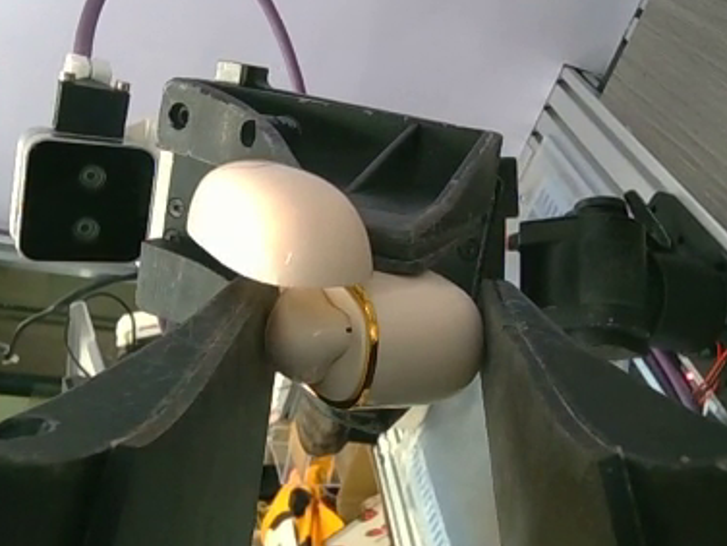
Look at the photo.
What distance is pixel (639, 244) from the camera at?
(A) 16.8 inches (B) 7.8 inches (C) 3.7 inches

A

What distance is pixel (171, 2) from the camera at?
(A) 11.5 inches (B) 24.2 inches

B

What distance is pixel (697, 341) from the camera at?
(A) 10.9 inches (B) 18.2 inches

B

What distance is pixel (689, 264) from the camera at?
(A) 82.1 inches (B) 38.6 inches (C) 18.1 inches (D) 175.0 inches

C

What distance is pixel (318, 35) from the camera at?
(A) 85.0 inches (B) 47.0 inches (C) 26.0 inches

C

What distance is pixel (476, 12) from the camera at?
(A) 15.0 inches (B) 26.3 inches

B

